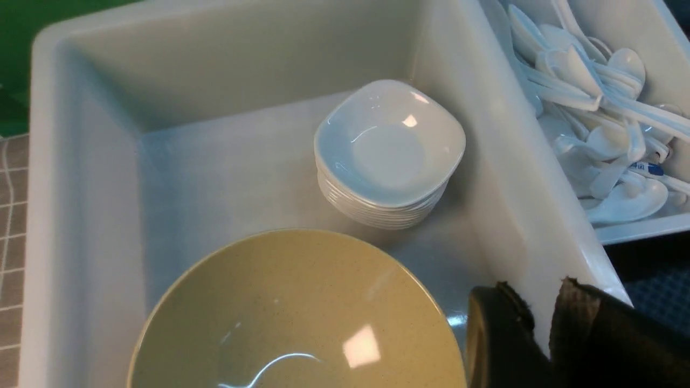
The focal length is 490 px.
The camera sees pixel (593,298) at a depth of 11 cm.
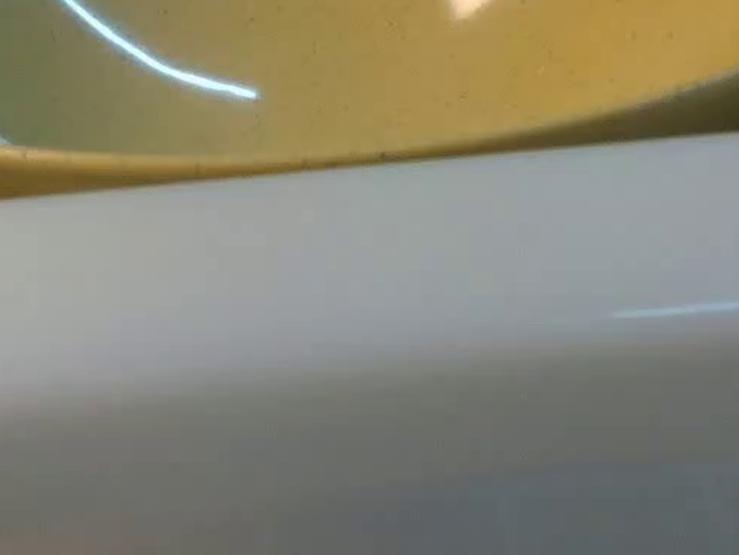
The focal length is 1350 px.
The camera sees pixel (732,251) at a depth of 12 cm.
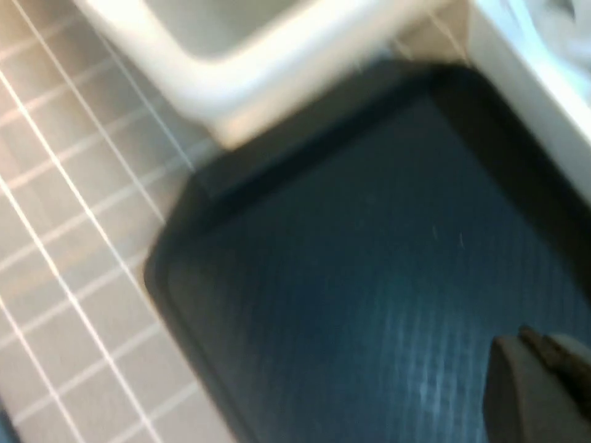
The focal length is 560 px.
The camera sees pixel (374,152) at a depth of 43 cm.
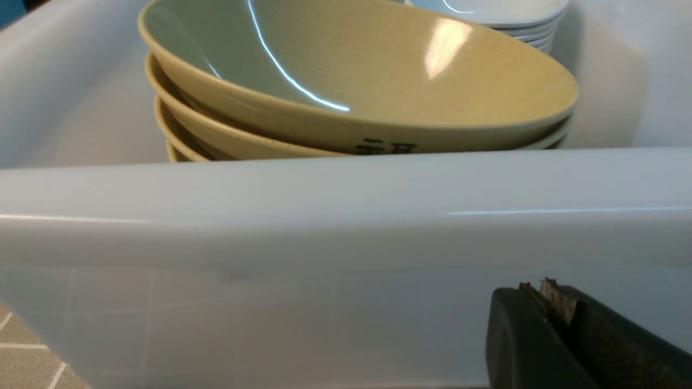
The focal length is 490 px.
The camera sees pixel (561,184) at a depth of 12 cm.
